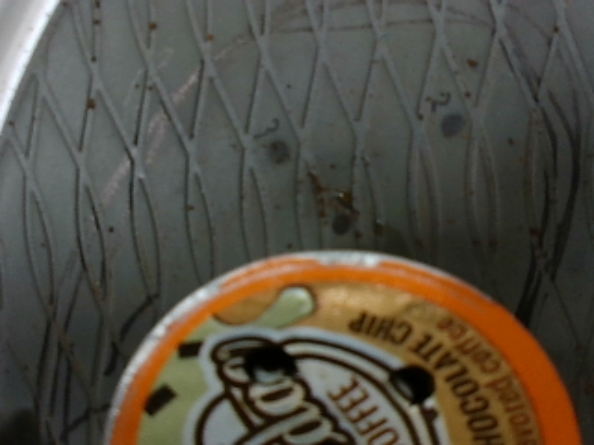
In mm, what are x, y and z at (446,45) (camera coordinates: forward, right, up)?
(96, 23, 30)

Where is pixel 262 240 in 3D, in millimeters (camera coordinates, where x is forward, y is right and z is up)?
(102, -8, -3)

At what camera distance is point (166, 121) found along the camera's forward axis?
10.1 cm

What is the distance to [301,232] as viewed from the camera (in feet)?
0.33

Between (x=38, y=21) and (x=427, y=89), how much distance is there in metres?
0.07

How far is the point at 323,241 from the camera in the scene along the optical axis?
0.333 ft

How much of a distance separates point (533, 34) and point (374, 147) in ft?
0.10

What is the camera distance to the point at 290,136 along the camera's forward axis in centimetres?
9.9

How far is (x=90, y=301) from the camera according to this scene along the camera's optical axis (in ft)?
0.35

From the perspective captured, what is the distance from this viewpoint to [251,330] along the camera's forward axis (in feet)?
0.20

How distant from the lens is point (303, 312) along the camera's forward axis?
0.195 feet

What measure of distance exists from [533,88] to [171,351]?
73 mm

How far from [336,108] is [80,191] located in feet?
0.16

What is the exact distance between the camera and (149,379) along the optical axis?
60mm

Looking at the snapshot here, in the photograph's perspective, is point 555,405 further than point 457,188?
No

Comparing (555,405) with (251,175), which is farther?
(251,175)

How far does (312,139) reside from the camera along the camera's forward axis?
9.9cm

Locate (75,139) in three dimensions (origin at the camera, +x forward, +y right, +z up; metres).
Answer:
(0.102, -0.041, 0.015)

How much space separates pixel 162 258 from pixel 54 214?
0.070ft
